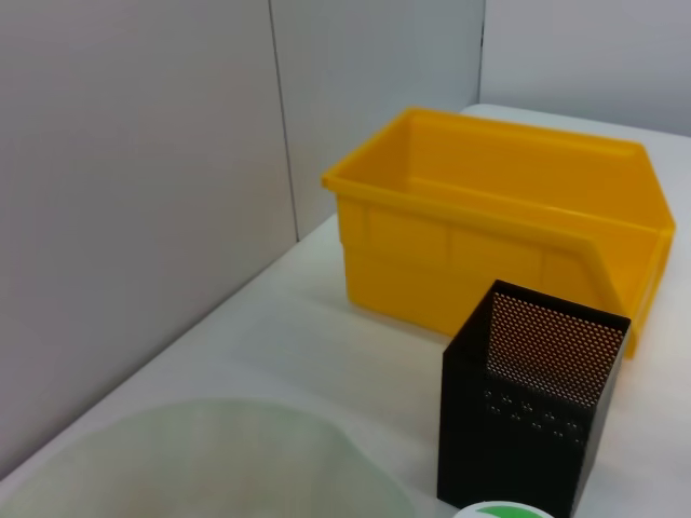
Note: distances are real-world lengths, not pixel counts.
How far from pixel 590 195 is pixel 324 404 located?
25.3 centimetres

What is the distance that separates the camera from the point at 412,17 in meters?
0.676

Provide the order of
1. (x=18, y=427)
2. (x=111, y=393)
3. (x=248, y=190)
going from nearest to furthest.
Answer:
(x=18, y=427) → (x=111, y=393) → (x=248, y=190)

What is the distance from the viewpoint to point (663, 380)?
17.54 inches

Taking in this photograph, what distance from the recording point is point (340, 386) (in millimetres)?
454

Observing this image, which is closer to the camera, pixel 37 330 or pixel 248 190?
pixel 37 330

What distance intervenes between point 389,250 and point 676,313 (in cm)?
22.7

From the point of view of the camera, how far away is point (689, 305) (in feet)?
1.665

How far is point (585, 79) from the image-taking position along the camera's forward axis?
0.833 m

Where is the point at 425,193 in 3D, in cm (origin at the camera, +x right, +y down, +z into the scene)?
(7.6, -5.9, 56.8)

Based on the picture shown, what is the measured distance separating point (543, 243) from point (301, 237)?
0.888ft

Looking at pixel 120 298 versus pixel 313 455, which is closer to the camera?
pixel 313 455

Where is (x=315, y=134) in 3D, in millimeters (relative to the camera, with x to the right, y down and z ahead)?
(-20, -114, 586)

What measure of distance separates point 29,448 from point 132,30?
0.270 m

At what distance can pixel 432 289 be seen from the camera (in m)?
0.467

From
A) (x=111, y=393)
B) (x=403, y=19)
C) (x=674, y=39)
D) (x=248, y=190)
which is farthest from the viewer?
(x=674, y=39)

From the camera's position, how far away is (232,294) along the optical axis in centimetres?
55.2

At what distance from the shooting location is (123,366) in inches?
18.57

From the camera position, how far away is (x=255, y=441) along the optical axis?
1.230ft

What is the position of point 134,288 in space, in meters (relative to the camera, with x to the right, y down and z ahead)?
(-0.141, 0.018, 0.459)

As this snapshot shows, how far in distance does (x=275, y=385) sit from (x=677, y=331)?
294 mm

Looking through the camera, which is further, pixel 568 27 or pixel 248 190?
pixel 568 27

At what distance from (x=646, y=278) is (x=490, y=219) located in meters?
0.120
